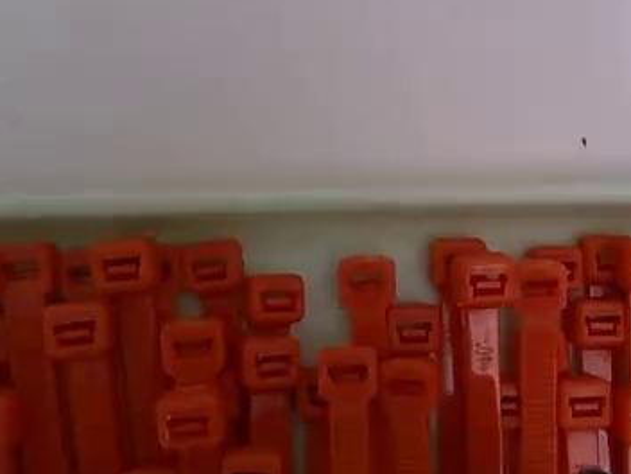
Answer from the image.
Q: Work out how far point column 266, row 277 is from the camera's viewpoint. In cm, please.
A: 11.6 cm
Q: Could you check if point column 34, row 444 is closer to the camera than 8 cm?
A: no
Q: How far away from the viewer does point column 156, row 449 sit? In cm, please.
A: 11.2 cm
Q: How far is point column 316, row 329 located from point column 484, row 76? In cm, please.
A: 5.6 cm
